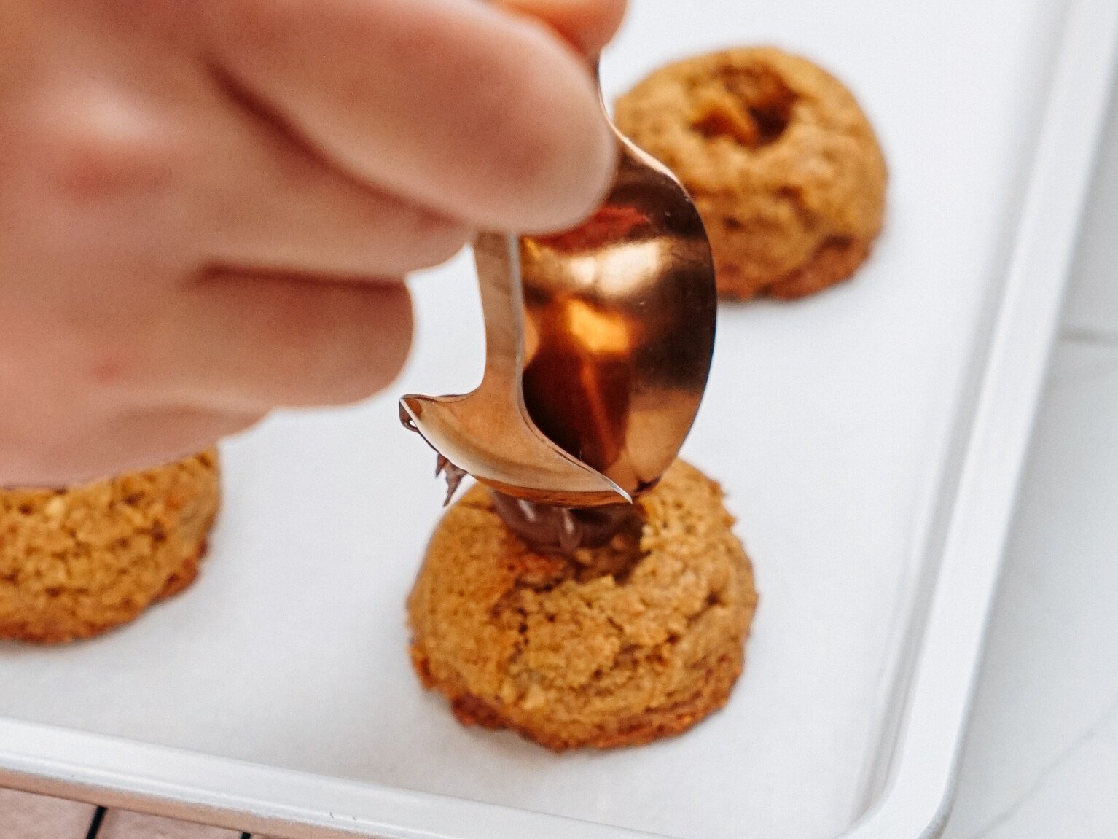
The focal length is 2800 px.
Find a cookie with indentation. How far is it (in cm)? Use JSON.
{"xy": [586, 618], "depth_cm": 39.1}
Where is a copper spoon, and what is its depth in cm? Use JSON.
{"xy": [581, 309], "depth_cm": 36.1}
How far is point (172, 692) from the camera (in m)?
0.405
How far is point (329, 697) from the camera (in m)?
0.404
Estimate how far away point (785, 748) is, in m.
0.396
